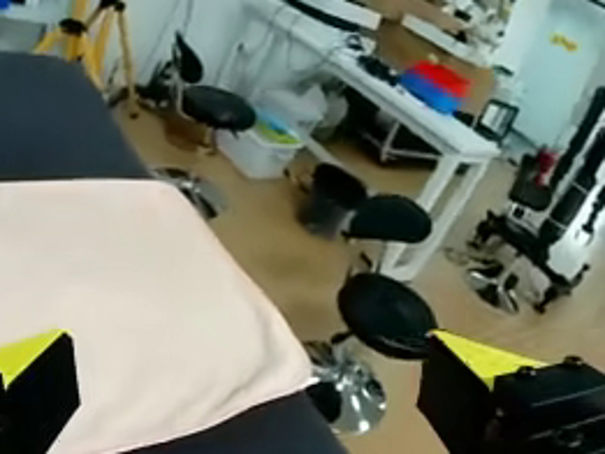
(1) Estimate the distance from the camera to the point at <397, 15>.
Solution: 3.07 meters
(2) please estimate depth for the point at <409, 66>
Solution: 3.05 meters
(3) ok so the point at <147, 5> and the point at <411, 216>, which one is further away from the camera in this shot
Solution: the point at <147, 5>
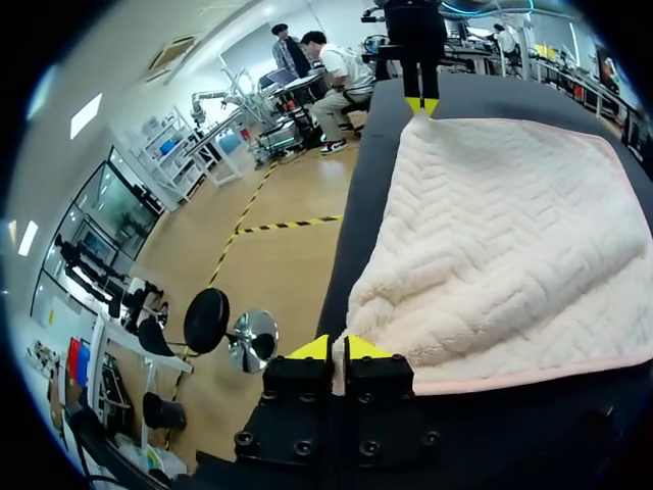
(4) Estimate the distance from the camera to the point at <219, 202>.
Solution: 2.37 meters
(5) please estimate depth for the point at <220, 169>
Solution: 3.20 meters
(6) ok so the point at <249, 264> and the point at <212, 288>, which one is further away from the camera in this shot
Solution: the point at <249, 264>
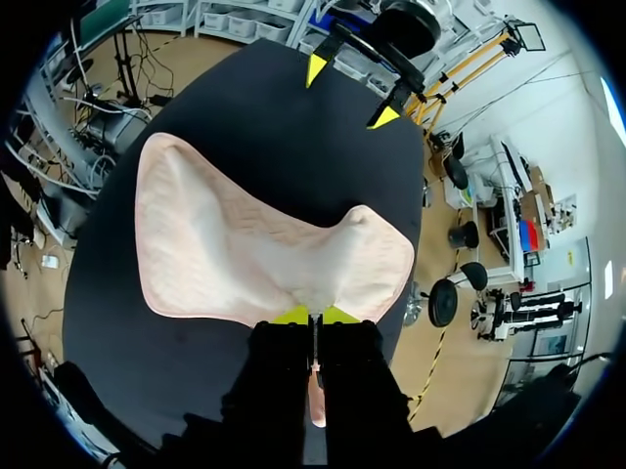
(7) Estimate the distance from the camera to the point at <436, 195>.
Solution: 1.88 meters
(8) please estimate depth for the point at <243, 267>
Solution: 0.30 meters
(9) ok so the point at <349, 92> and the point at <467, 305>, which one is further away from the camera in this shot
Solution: the point at <467, 305>
